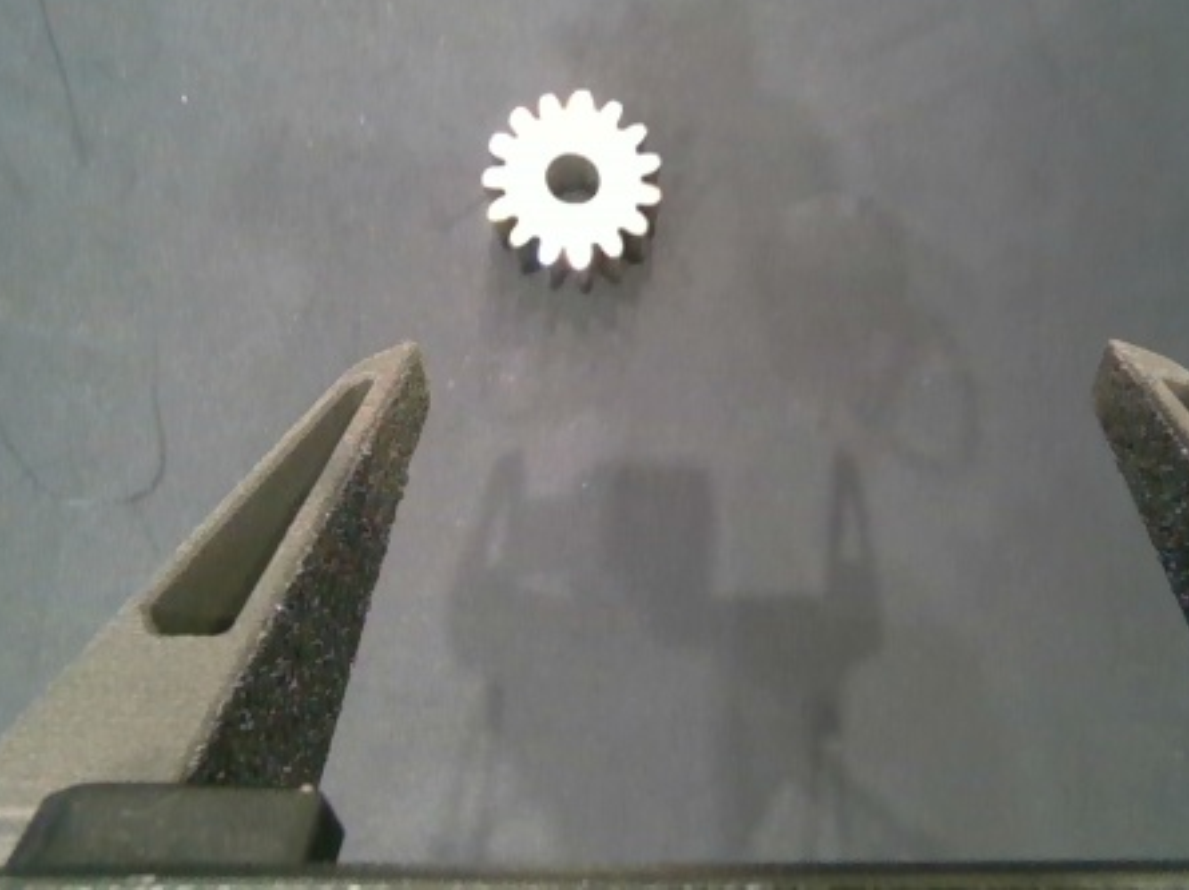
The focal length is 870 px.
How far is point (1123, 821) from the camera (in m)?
0.278
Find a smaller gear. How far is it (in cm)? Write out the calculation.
Position in the image: (575, 191)
Endpoints: (482, 181), (650, 181)
Size in pixels = 650 - 482 = 168 px
Physical size ≈ 4.8 cm
Distance = focal length * physical size / size in pixels = 870 * 4.8 / 168 = 24.9 cm
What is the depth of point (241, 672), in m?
0.073
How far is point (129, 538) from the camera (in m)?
0.255
